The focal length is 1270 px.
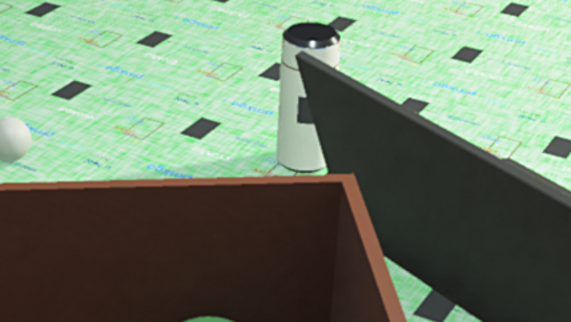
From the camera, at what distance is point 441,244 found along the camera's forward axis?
982mm

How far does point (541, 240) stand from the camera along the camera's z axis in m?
0.859

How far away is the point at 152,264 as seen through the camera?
86.0cm

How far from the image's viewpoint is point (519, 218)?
86.5cm

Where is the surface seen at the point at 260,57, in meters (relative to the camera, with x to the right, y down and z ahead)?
(-0.028, -0.115, 1.426)

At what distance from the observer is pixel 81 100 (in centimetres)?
131.4

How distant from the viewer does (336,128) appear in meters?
1.010

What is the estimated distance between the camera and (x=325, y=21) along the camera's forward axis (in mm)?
1524

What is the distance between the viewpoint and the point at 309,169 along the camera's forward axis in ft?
3.925

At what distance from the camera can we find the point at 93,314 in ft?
2.868
